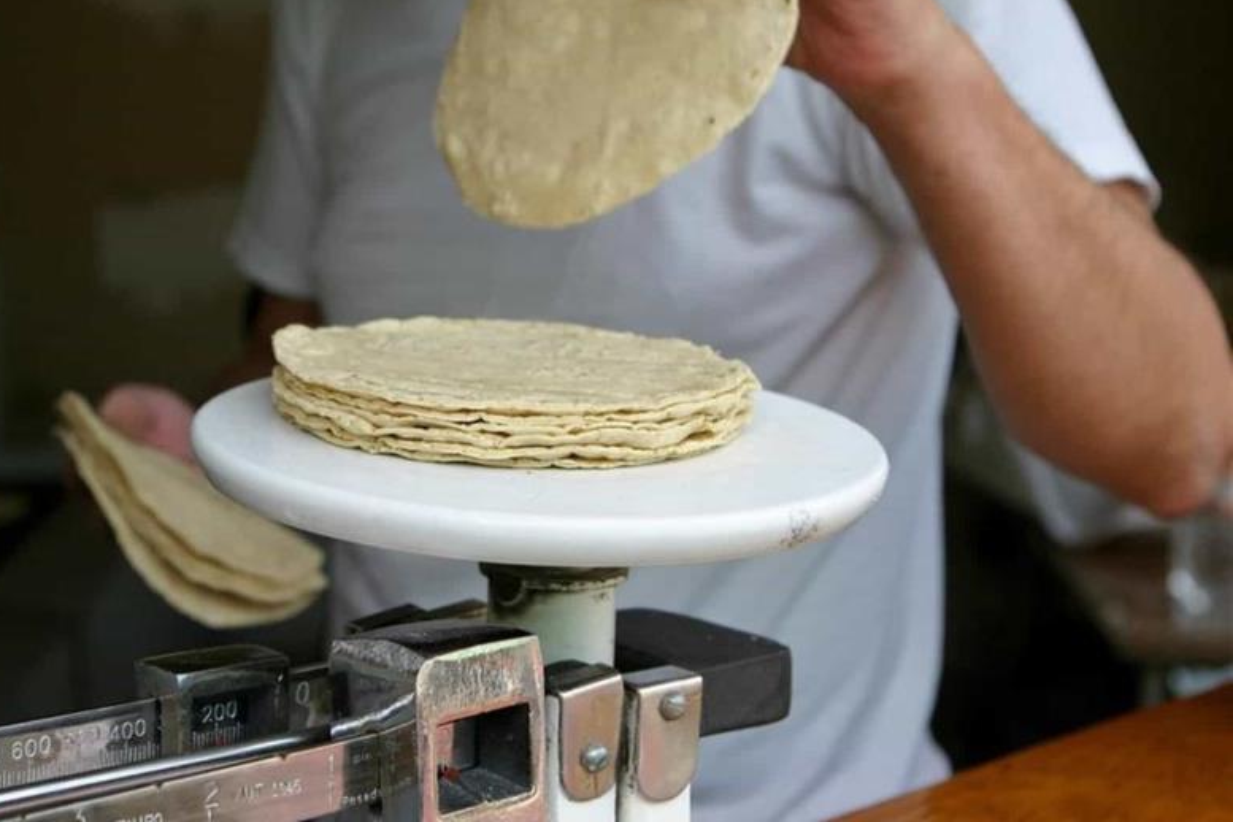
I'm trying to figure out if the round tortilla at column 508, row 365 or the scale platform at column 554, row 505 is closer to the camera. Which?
scale platform
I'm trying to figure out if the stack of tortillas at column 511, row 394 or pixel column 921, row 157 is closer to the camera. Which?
stack of tortillas at column 511, row 394
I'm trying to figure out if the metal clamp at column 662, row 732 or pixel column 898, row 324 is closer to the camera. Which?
metal clamp at column 662, row 732
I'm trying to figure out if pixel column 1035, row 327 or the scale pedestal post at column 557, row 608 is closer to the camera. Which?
scale pedestal post at column 557, row 608
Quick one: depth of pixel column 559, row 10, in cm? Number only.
101.3
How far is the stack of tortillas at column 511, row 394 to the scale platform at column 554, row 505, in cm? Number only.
6.9
